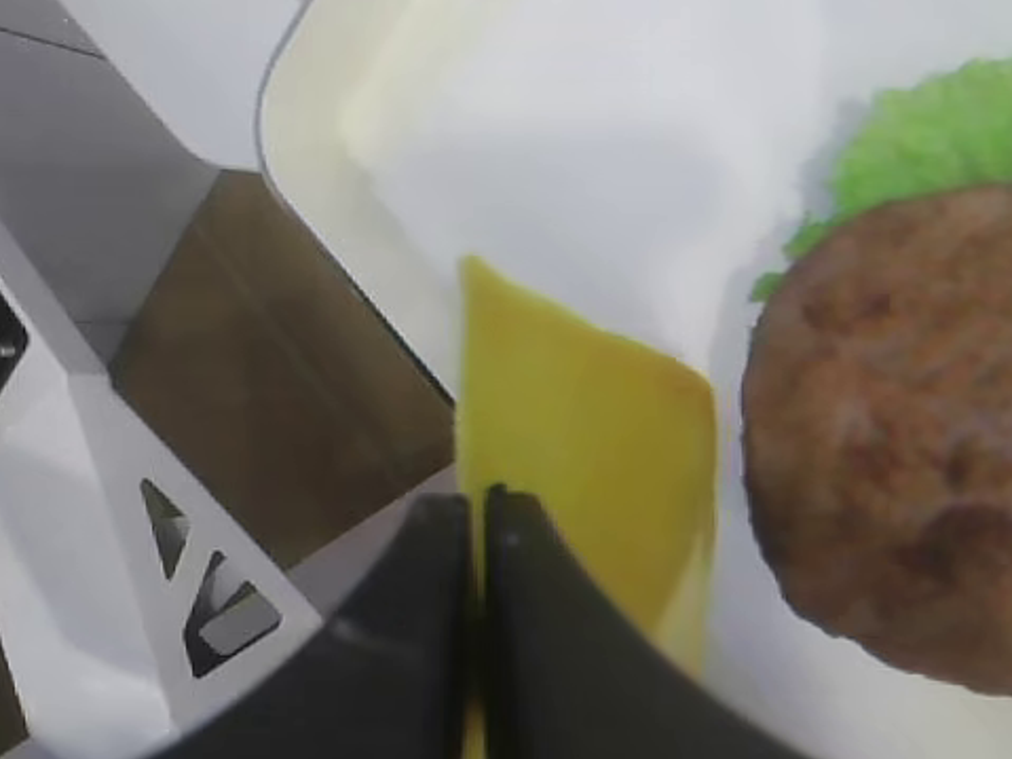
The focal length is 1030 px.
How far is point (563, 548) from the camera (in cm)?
10.2
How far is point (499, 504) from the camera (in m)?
0.114
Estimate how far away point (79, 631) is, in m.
0.533
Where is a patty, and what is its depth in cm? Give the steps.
Pixel: (945, 392)
Edge pixels: (945, 195), (945, 679)
Size in pixels = 679 - 195 = 484 px
Real size ≈ 8.4 cm
Depth = focal length * real size / size in pixels = 1030 * 8.4 / 484 = 17.9 cm
